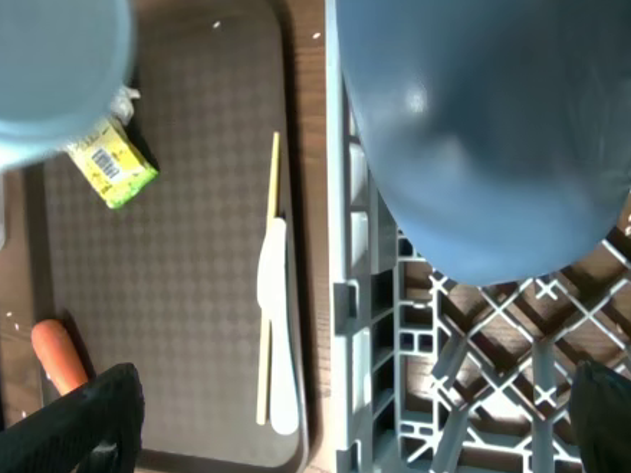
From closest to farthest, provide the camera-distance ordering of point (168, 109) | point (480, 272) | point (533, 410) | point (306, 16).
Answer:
point (480, 272)
point (533, 410)
point (306, 16)
point (168, 109)

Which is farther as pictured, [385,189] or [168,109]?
[168,109]

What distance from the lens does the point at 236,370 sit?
40.9 cm

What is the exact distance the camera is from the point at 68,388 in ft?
1.542

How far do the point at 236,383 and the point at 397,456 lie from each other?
15.1cm

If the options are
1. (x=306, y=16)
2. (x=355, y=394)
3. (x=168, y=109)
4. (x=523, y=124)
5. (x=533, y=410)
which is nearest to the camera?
(x=523, y=124)

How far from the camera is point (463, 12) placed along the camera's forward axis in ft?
0.406

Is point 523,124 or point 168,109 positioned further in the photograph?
point 168,109

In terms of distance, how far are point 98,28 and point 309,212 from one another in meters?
0.220

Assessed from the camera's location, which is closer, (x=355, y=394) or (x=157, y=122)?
(x=355, y=394)

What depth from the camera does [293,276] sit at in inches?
14.61

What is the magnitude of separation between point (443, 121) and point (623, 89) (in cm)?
10.7

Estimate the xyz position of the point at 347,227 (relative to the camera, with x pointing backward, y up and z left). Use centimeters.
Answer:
(-26.0, 0.5, -1.8)

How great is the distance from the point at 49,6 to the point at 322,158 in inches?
8.93

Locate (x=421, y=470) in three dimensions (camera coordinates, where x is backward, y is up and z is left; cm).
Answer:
(-32.8, -16.8, -7.6)

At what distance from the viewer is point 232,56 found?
389mm

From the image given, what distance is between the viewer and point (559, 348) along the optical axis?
29.5 cm

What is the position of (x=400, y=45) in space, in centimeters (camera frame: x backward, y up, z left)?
(-12.7, 5.3, -2.4)

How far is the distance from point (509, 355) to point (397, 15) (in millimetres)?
258

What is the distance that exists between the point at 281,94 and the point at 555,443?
1.045 ft

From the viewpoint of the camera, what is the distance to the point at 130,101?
433 mm

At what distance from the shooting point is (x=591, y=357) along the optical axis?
288 mm

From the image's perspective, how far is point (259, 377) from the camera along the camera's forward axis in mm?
397
